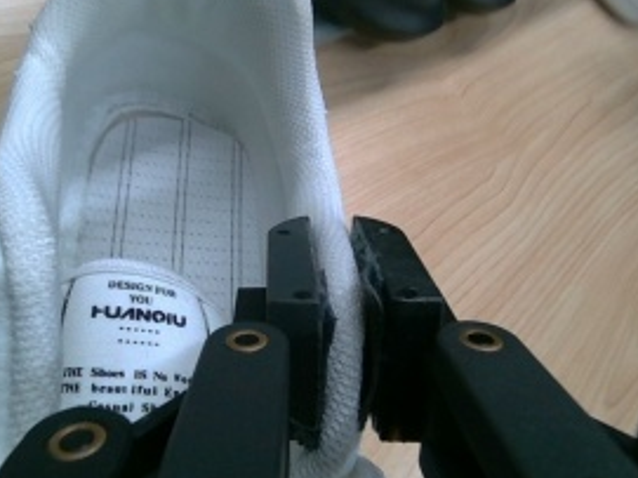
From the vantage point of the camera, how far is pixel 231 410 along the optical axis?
59 mm

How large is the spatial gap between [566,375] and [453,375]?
0.222 meters

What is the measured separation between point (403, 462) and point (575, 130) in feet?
0.929

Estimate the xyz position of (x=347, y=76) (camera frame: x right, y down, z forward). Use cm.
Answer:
(1.4, -8.7, 27.9)

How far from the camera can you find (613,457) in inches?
2.14

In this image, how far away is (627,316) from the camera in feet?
1.004

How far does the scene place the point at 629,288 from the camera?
32.1 centimetres

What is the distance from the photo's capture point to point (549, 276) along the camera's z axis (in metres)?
0.287

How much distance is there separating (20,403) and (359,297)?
0.212ft

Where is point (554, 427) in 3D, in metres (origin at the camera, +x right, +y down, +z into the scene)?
(0.026, 0.021, 0.058)

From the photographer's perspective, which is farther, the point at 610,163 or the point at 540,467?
the point at 610,163

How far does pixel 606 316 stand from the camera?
29.6cm

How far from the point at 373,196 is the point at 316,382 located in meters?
0.174

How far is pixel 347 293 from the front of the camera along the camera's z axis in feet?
0.307

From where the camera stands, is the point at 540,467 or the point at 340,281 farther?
the point at 340,281

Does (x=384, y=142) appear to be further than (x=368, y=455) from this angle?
Yes

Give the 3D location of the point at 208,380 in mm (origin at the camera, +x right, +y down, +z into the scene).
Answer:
(-14, 18, 64)

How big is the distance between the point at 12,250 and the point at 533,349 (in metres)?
0.237

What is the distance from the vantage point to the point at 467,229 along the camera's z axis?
10.67 inches

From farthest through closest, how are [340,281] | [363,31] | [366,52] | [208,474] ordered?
[366,52] → [363,31] → [340,281] → [208,474]

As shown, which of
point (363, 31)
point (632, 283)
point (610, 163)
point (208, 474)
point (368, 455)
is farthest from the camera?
point (610, 163)

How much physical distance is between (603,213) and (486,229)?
0.380ft

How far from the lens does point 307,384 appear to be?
81 mm
